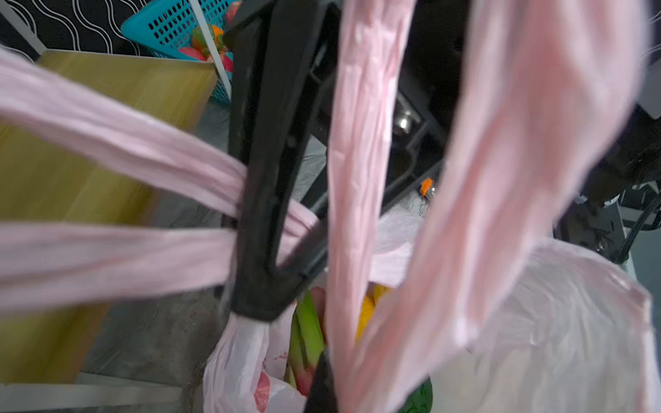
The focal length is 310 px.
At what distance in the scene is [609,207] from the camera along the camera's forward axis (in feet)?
1.281

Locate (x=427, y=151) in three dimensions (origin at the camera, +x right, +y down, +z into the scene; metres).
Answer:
(0.032, -0.017, 0.100)

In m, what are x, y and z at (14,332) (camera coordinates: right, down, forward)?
(-0.201, 0.075, 0.211)

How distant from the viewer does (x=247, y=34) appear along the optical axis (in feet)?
0.306

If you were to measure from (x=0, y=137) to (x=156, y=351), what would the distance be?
24.1 centimetres

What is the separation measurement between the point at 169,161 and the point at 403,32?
0.057 meters

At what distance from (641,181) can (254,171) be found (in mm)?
429

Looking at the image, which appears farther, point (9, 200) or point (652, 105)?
point (652, 105)

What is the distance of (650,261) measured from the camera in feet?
1.219

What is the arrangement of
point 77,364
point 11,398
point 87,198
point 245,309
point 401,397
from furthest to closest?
point 87,198 > point 77,364 > point 11,398 > point 245,309 > point 401,397

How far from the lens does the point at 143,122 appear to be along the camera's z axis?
0.063 m

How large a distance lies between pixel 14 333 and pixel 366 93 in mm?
271

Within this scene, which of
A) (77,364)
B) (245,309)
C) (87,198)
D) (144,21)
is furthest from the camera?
(144,21)

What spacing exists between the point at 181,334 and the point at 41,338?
16.6cm

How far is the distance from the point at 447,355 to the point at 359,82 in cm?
5.7

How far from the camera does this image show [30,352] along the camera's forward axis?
0.204m

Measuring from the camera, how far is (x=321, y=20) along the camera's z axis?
0.068m

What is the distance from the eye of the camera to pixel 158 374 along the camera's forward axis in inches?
13.60

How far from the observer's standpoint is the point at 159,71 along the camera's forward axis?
327 millimetres

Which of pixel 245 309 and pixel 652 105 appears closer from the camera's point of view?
pixel 245 309

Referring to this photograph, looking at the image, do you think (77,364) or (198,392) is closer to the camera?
(77,364)

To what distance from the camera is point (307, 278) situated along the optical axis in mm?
95

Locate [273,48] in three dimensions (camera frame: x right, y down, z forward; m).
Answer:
(-0.014, -0.038, 0.079)
